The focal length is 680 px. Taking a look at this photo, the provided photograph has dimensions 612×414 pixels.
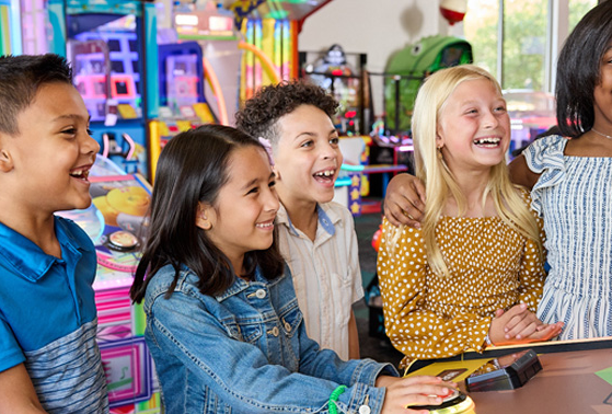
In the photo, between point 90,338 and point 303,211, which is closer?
point 90,338

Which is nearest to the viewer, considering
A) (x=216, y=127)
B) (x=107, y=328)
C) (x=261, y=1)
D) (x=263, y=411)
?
(x=263, y=411)

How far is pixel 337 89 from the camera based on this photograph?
820cm

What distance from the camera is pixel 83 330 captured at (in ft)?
3.78

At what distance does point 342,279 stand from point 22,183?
80 cm

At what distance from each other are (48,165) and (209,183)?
0.28 m

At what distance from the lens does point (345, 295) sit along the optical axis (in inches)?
64.9

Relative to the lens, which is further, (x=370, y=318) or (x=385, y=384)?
(x=370, y=318)

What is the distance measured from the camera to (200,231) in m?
1.28

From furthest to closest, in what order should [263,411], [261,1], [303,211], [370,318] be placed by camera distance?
1. [261,1]
2. [370,318]
3. [303,211]
4. [263,411]

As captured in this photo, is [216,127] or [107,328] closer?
[216,127]

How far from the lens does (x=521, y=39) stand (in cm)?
1023

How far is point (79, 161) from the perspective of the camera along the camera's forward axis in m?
1.12

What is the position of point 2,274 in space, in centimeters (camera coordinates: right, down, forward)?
(-46, 10, 105)

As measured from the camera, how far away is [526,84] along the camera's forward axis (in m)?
10.5

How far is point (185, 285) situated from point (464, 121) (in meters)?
0.72

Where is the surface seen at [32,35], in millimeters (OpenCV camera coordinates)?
(-1017, -638, 2572)

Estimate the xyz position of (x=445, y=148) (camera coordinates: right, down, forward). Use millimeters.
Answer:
(321, -135, 1562)

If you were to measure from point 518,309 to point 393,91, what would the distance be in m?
7.58

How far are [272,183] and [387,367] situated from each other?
43 cm

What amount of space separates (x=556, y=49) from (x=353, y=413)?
10.6 m

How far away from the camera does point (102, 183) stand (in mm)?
2438

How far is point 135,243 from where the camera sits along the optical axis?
2.14 m
